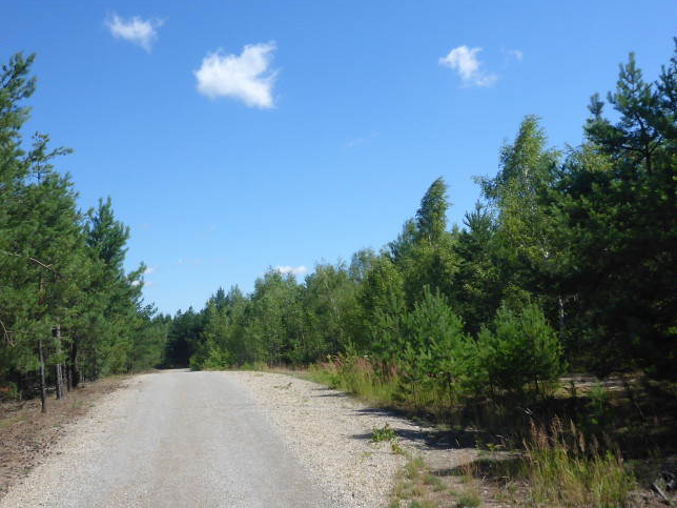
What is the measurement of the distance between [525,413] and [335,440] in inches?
176

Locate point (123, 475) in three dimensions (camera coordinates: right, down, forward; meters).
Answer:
(-3.70, 3.83, 9.17)

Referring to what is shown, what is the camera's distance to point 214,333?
65.4 m

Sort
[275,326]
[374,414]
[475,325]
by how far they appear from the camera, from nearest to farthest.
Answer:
[374,414], [475,325], [275,326]

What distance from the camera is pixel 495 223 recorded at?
2963 centimetres

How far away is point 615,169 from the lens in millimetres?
12504

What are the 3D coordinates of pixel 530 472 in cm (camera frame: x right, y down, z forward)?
(285, 330, 857)

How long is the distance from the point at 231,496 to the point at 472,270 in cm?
2070

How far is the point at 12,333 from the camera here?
611 inches

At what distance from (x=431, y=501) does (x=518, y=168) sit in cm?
2762

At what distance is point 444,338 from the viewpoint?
1499 cm

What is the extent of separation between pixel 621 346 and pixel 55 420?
1518 cm

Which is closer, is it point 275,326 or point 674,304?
point 674,304

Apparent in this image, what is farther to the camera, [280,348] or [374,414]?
[280,348]

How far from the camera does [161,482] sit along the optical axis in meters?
8.74

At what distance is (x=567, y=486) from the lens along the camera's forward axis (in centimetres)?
739

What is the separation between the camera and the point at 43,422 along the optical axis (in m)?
15.9

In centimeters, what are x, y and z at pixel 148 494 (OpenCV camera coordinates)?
(-287, 364, 807)

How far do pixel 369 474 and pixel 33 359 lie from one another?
45.0 feet

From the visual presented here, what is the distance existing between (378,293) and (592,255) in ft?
64.5

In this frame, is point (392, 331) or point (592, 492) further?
point (392, 331)

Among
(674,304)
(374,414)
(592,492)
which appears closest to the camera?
(592,492)

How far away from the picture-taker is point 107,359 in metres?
29.8
